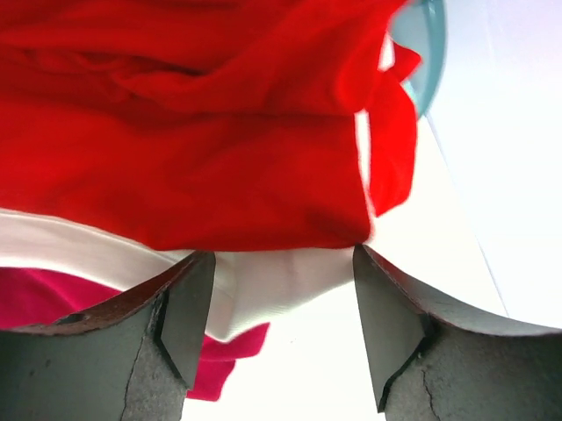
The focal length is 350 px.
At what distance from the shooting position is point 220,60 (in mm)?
115

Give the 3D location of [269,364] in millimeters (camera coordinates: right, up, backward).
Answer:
(-16, -148, -332)

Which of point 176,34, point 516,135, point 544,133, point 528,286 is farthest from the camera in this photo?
point 528,286

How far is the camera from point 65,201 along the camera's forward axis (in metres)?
0.12

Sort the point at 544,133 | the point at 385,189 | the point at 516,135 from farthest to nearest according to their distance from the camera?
the point at 516,135, the point at 544,133, the point at 385,189

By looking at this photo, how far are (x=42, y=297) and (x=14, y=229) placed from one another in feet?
0.13

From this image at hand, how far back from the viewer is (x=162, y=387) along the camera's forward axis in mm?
87

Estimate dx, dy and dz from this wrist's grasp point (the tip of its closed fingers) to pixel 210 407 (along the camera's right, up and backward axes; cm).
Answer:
(-6.7, -15.9, -16.0)

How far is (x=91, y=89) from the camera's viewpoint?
0.384 ft

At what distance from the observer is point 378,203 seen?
24.4 centimetres

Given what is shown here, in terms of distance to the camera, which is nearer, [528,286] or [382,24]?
[382,24]

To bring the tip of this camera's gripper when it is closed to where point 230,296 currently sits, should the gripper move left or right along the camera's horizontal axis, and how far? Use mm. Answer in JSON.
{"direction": "left", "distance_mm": 21}

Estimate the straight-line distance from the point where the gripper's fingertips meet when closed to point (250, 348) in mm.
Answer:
48

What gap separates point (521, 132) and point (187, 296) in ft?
1.07

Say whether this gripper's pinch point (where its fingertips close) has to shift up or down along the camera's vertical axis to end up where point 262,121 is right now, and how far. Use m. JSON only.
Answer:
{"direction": "up", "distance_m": 0.054}

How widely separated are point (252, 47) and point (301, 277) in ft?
0.28

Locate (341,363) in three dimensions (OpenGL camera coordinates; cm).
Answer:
(6.1, -16.8, -37.9)

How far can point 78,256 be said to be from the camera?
13.1 cm

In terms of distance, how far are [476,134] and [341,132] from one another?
271mm

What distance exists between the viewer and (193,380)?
0.12 metres

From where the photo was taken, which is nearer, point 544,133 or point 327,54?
point 327,54

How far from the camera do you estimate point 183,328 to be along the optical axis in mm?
103

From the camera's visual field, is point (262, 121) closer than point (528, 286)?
Yes

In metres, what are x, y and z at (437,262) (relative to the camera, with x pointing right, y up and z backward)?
(0.190, -0.063, -0.428)

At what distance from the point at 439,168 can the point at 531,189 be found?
93 mm

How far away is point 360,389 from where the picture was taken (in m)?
0.40

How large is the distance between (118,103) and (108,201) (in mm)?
35
